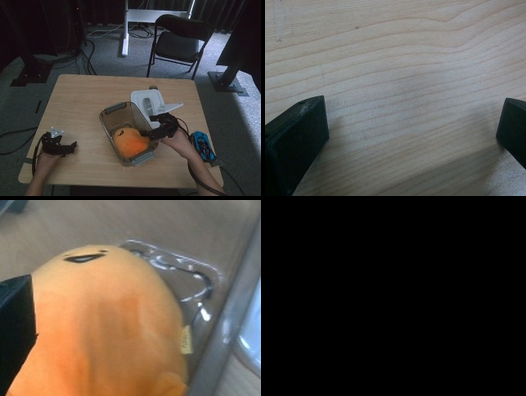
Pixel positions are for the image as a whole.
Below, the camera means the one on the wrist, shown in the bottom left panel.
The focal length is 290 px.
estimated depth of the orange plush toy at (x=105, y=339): 16.2 cm
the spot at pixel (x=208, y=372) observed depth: 12.7 cm
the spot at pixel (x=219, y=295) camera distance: 27.4 cm
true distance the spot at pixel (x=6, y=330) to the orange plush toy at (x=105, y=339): 8.9 cm
